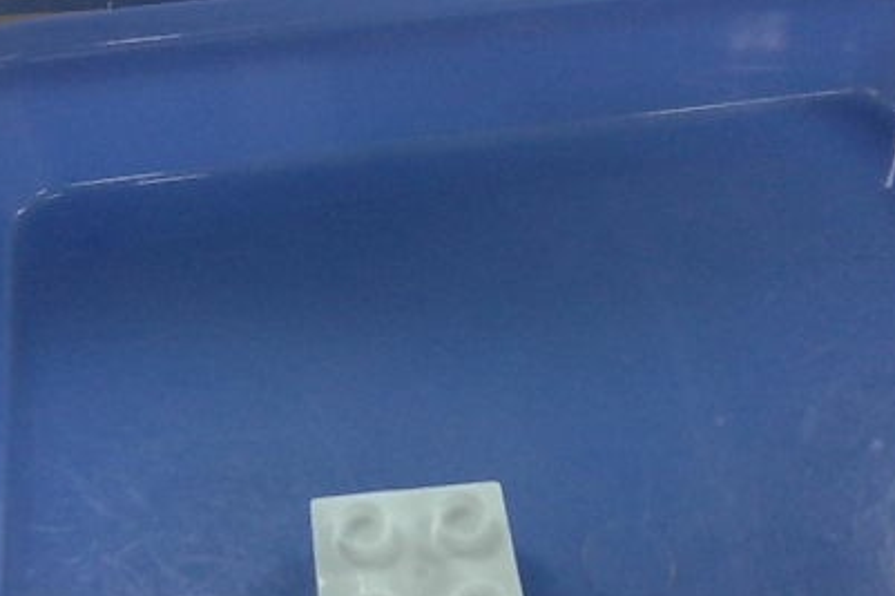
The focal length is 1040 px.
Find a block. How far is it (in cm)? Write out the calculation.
Location: (420, 585)
Opposite edges: (317, 595), (517, 579)
Size in pixels = sqrt((517 - 317)^2 + (595 - 579)^2) = 201 px
Real size ≈ 3.1 cm
Depth = focal length * real size / size in pixels = 1040 * 3.1 / 201 = 16.0 cm
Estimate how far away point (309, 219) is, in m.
0.236
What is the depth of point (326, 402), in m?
0.206
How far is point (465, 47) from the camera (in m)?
0.238
